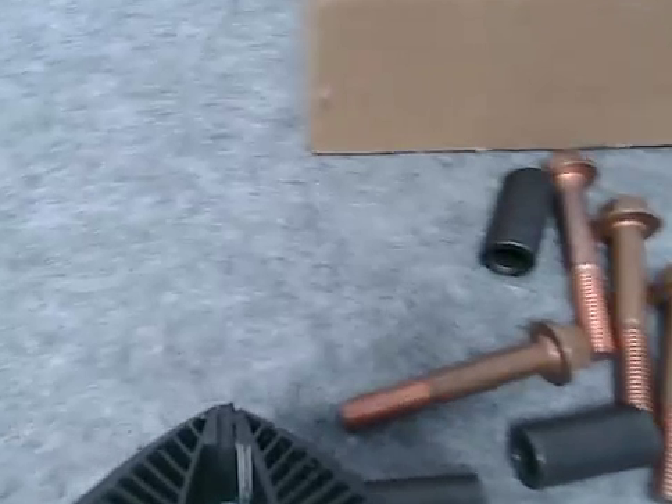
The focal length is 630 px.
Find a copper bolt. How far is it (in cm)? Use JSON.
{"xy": [557, 351], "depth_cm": 18.3}
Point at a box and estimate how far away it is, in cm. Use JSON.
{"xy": [421, 65], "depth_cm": 20.5}
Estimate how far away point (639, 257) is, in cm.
20.2
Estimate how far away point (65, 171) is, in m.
0.24
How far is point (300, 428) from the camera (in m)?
0.19
